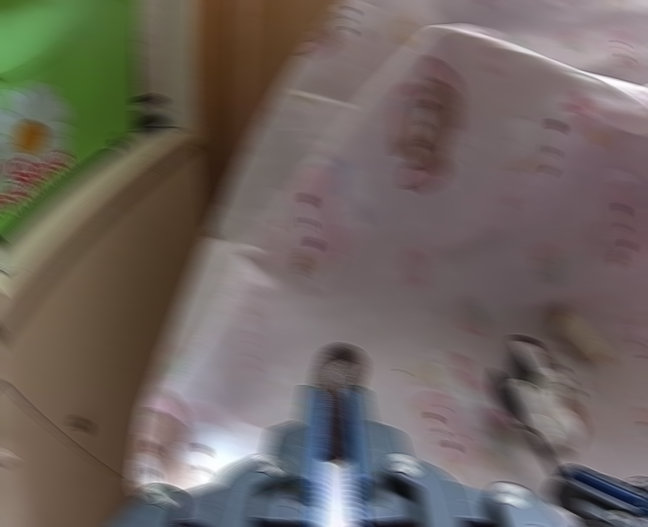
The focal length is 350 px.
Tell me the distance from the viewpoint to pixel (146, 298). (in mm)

~448 mm.

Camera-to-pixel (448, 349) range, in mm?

~230 mm.

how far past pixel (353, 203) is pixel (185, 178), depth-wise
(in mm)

~268 mm.

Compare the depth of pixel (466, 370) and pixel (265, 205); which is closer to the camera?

Pixel (466, 370).

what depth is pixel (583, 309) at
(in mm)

~244 mm.

